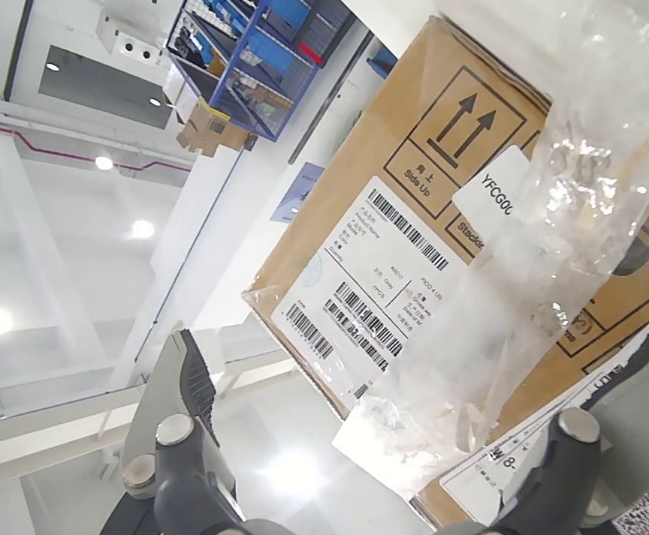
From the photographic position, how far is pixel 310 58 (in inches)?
115.60

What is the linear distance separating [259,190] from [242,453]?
320.9 cm

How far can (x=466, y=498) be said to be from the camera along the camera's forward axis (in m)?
0.152

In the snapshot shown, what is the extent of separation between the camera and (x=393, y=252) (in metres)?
0.163

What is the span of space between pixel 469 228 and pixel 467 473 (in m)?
0.107

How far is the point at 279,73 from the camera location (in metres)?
3.041

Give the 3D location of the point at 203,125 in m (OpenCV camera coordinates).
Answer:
(-0.917, -1.074, 3.020)

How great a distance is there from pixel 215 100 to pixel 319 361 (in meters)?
3.166

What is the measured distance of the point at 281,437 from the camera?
15.841 feet

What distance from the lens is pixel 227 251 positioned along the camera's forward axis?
3.824 metres

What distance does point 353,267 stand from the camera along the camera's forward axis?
17.4 centimetres

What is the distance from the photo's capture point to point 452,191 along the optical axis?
148 mm

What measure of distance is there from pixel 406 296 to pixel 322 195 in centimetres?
6.3

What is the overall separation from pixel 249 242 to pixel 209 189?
65.5 cm

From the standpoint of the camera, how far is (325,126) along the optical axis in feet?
10.630

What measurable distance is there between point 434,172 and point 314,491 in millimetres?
5180

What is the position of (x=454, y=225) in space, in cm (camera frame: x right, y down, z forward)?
(5.5, -1.6, 14.9)

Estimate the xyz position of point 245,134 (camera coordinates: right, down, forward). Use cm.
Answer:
(-63.9, -108.1, 321.6)
